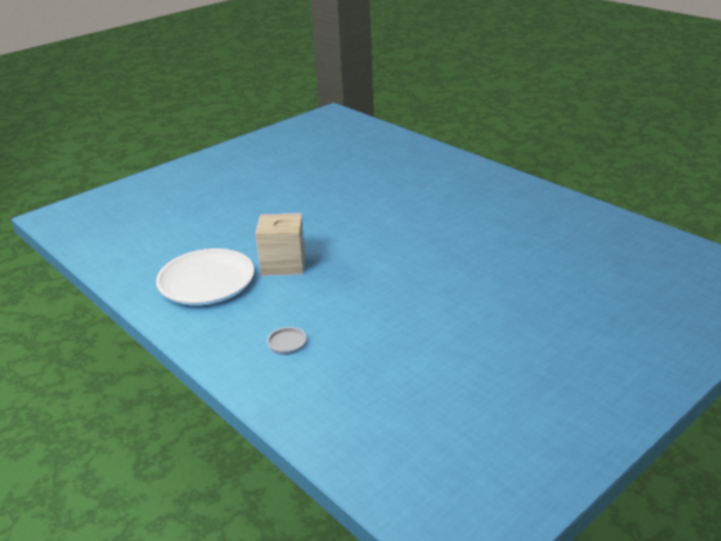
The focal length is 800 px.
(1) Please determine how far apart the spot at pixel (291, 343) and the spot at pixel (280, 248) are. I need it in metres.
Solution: 0.181
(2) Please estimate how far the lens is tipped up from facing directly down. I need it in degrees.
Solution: 57
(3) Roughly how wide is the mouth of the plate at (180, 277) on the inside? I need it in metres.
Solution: 0.137
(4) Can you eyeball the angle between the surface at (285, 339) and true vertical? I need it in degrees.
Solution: 89
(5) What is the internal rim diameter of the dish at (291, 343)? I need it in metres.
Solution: 0.048
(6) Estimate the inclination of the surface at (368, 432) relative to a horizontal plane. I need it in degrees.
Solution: 0
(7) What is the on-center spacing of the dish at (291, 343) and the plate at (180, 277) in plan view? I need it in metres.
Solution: 0.203
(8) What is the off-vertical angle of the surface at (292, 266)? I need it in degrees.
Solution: 0
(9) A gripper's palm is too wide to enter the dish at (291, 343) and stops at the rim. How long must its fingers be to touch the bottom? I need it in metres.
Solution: 0.006
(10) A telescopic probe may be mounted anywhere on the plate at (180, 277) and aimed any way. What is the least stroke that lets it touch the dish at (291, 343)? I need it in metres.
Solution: 0.105
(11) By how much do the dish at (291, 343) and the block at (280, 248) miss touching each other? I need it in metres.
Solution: 0.144
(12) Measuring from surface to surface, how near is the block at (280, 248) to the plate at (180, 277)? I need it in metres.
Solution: 0.010
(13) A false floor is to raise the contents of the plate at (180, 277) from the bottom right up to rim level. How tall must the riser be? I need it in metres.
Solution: 0.014
